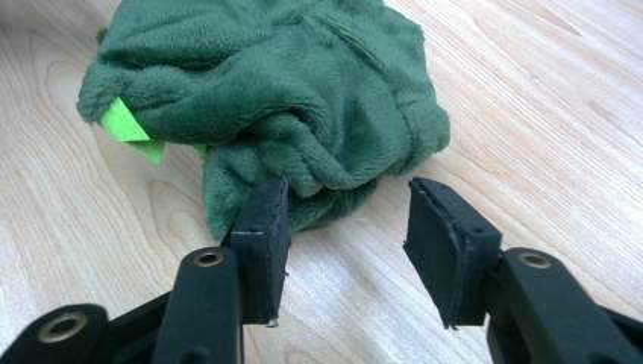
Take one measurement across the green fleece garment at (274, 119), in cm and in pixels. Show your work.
Actual span ~ 13.2 cm
Opposite edges: (85, 119), (446, 119)
Span in the image = 446 - 85 = 361 px
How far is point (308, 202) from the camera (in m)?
0.13
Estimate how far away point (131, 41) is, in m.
0.11
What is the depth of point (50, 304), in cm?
12.8
